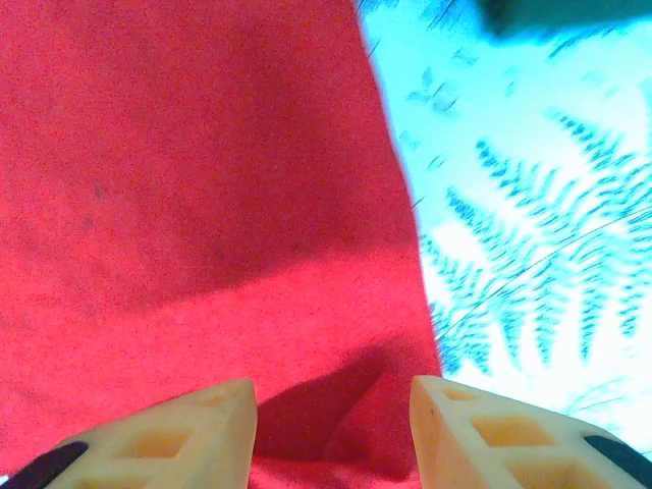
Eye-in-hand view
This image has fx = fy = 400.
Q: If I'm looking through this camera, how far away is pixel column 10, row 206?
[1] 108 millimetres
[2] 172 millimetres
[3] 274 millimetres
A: [1] 108 millimetres
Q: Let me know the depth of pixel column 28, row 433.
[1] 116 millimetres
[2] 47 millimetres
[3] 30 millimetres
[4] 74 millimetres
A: [1] 116 millimetres
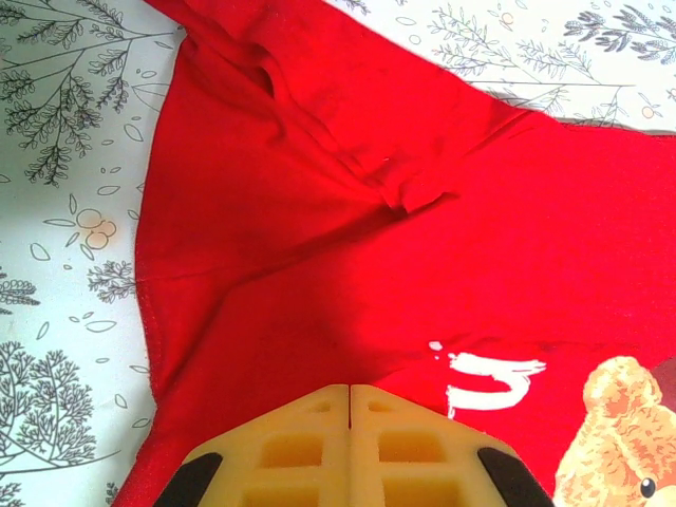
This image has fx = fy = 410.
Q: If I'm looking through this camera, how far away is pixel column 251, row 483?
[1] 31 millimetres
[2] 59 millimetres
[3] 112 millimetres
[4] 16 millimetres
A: [2] 59 millimetres
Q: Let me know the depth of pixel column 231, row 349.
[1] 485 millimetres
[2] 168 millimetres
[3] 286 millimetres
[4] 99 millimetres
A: [2] 168 millimetres
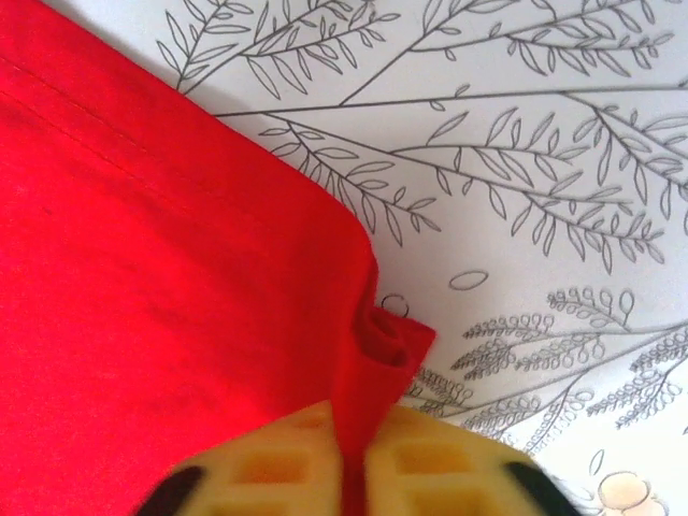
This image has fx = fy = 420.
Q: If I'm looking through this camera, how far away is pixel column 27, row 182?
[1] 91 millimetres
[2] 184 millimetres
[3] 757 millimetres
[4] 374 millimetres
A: [1] 91 millimetres
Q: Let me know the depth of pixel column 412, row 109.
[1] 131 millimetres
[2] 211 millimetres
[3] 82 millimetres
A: [3] 82 millimetres
